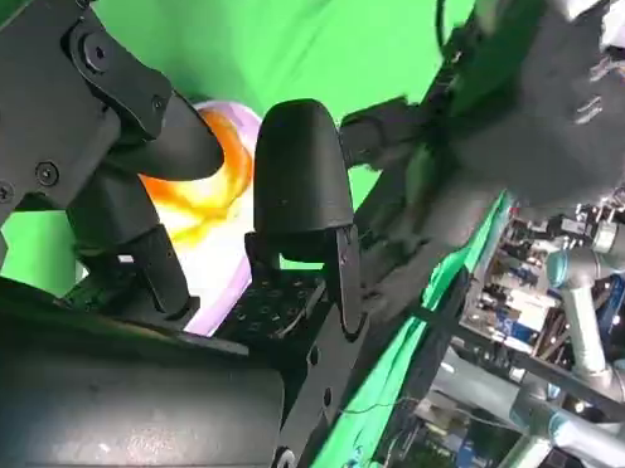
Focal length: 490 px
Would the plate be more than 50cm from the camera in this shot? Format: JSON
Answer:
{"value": false}
